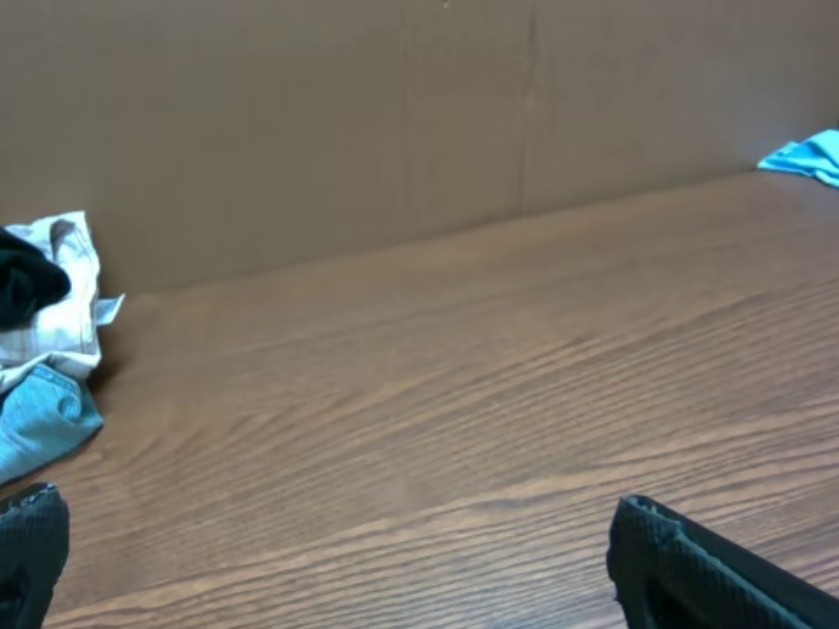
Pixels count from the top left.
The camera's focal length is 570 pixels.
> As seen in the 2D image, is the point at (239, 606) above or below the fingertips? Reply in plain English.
The point at (239, 606) appears below the fingertips in the 2D image.
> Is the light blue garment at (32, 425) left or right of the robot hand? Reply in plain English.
Horizontally, the light blue garment at (32, 425) is offset from the gripper to the left.
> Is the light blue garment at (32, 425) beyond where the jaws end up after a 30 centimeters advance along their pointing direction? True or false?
False
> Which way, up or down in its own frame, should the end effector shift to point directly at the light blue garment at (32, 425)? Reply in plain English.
In the end effector's frame, pointing straight at the light blue garment at (32, 425) requires the gripper to move down.
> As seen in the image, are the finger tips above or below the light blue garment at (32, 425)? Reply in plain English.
The finger tips appear below the light blue garment at (32, 425) in the image.
